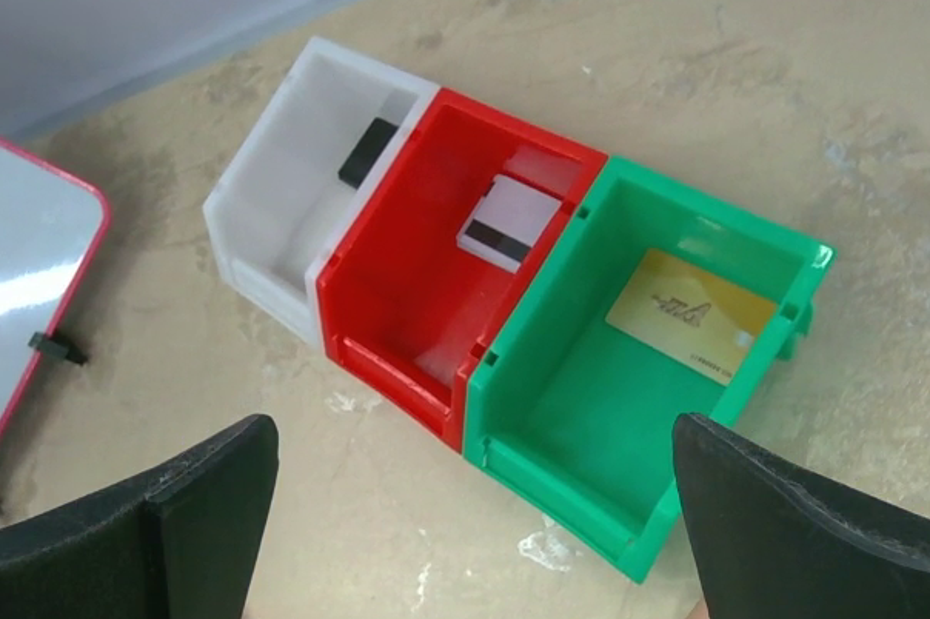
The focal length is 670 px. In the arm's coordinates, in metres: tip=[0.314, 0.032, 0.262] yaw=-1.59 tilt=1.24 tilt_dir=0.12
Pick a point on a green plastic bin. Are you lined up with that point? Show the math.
Green plastic bin: pixel (579, 393)
Where the gripper would land, going straight down: (653, 512)
Error right in the picture ≈ -0.037 m
Error up in the picture ≈ 0.071 m
Picture right, in the arm's axes = (cos(yaw), sin(yaw)) = (cos(-1.59), sin(-1.59)) = (-0.019, -1.000)
Picture up, in the arm's axes = (-sin(yaw), cos(yaw)) = (1.000, -0.019)
Move = error right * picture right + error up * picture up = -0.037 * (-0.019, -1.000) + 0.071 * (1.000, -0.019) = (0.072, 0.036) m
New position = tip + move = (0.314, 0.032) + (0.072, 0.036) = (0.386, 0.068) m
Distance to move = sqrt(0.072^2 + 0.036^2) = 0.080 m
Lined up (within 0.02 m)? 0.080 >= 0.02, so no
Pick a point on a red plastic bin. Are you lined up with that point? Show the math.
Red plastic bin: pixel (416, 299)
Where the gripper would land, going straight down: (653, 512)
Error right in the picture ≈ -0.145 m
Error up in the picture ≈ 0.146 m
Picture right, in the arm's axes = (cos(yaw), sin(yaw)) = (cos(-1.59), sin(-1.59)) = (-0.019, -1.000)
Picture up, in the arm's axes = (-sin(yaw), cos(yaw)) = (1.000, -0.019)
Move = error right * picture right + error up * picture up = -0.145 * (-0.019, -1.000) + 0.146 * (1.000, -0.019) = (0.149, 0.142) m
New position = tip + move = (0.314, 0.032) + (0.149, 0.142) = (0.463, 0.174) m
Distance to move = sqrt(0.149^2 + 0.142^2) = 0.206 m
Lined up (within 0.02 m)? 0.206 >= 0.02, so no
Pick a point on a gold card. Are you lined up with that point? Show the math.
Gold card: pixel (682, 311)
Where the gripper would land, going straight down: (653, 512)
Error right in the picture ≈ 0.027 m
Error up in the picture ≈ 0.113 m
Picture right, in the arm's axes = (cos(yaw), sin(yaw)) = (cos(-1.59), sin(-1.59)) = (-0.019, -1.000)
Picture up, in the arm's axes = (-sin(yaw), cos(yaw)) = (1.000, -0.019)
Move = error right * picture right + error up * picture up = 0.027 * (-0.019, -1.000) + 0.113 * (1.000, -0.019) = (0.112, -0.029) m
New position = tip + move = (0.314, 0.032) + (0.112, -0.029) = (0.426, 0.003) m
Distance to move = sqrt(0.112^2 + (-0.029)^2) = 0.116 m
Lined up (within 0.02 m)? 0.116 >= 0.02, so no
